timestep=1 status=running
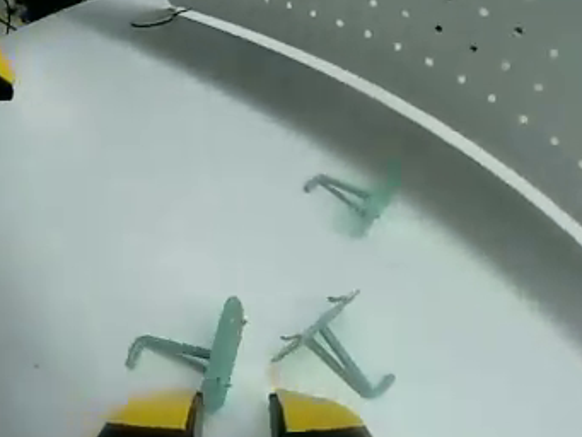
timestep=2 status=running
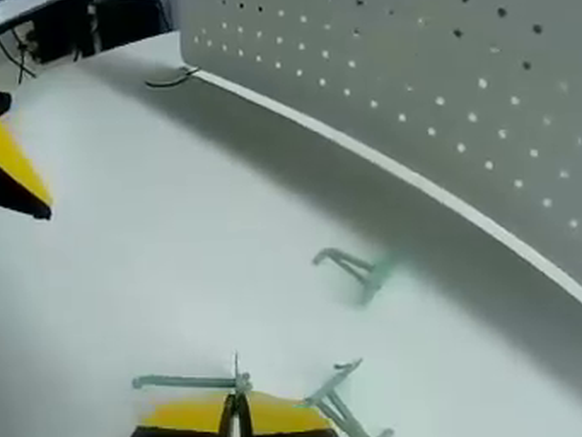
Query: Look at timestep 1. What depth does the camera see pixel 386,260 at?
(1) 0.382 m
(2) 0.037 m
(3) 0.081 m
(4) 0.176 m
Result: (4) 0.176 m
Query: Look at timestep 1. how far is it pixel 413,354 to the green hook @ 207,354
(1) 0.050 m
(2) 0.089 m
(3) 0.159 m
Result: (2) 0.089 m
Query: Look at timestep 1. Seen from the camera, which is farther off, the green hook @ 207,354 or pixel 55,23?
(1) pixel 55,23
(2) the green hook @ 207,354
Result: (1) pixel 55,23
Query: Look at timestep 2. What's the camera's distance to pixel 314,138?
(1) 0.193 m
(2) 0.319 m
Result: (2) 0.319 m
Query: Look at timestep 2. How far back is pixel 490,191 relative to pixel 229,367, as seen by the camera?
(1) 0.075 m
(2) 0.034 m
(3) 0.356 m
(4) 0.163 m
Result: (1) 0.075 m
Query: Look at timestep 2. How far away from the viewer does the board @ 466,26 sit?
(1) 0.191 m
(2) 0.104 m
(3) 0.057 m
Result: (1) 0.191 m
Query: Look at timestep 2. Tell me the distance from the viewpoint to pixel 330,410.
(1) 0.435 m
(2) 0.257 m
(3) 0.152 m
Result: (3) 0.152 m
